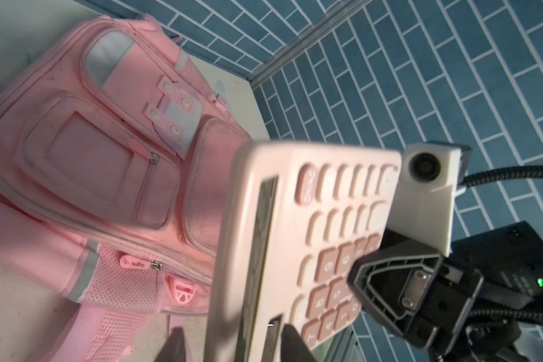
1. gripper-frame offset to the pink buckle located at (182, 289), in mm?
58mm left; 142mm down; 146mm forward
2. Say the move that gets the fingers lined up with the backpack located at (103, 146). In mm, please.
133mm left; 2mm up
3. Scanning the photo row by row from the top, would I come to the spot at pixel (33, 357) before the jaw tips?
no
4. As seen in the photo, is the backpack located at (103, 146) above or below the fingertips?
above
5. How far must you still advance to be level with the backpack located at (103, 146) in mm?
approximately 186mm
